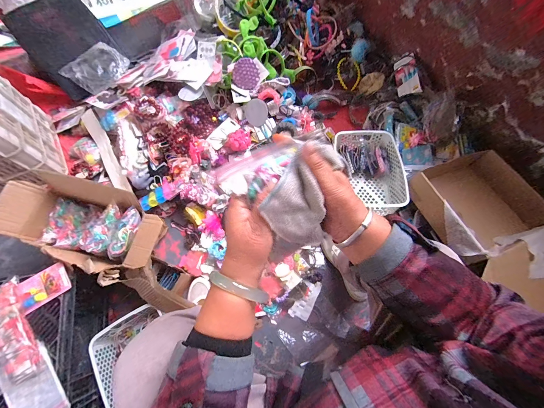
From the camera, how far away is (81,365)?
0.587 m

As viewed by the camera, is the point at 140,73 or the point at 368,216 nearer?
the point at 368,216

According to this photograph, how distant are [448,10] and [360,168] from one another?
632 mm

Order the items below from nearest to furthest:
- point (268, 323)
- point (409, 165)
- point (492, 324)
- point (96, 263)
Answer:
point (492, 324)
point (96, 263)
point (268, 323)
point (409, 165)

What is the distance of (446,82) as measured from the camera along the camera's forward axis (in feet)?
3.129

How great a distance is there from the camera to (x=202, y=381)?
234 mm

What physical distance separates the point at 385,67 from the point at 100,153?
126.6 centimetres

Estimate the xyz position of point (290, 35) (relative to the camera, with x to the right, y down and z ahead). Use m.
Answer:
(0.074, -0.686, 0.980)

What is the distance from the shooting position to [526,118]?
0.848m

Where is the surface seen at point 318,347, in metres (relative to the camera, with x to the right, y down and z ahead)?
(0.140, 0.431, 0.723)

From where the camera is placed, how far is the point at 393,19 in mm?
997

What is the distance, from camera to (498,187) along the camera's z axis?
30.23 inches

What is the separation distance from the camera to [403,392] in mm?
218

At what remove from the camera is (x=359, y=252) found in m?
0.306

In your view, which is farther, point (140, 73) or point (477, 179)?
point (140, 73)

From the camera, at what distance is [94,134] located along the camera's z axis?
0.900 meters

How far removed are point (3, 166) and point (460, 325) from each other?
118.4 centimetres

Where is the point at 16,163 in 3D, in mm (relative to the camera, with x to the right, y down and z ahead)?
(-807, -129, 762)

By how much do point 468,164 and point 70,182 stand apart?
3.960ft

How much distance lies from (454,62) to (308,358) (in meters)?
1.148

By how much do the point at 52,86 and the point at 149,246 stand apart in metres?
0.872

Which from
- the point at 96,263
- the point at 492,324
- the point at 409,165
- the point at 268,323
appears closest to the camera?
the point at 492,324
